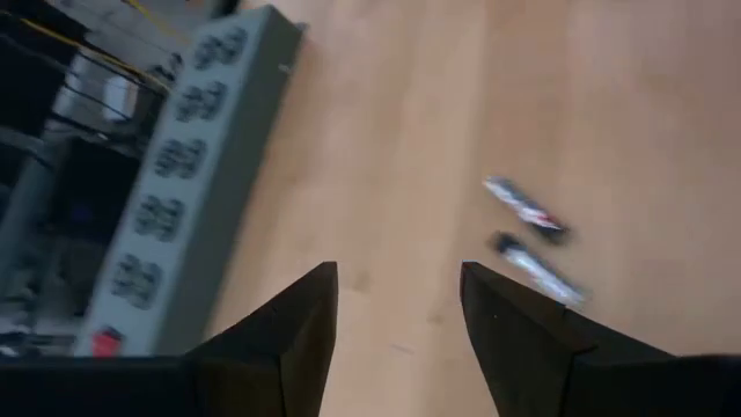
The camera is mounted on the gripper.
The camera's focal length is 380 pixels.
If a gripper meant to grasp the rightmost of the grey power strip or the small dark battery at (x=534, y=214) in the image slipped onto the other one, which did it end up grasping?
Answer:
the grey power strip
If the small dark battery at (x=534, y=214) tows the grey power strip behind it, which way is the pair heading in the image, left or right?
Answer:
right
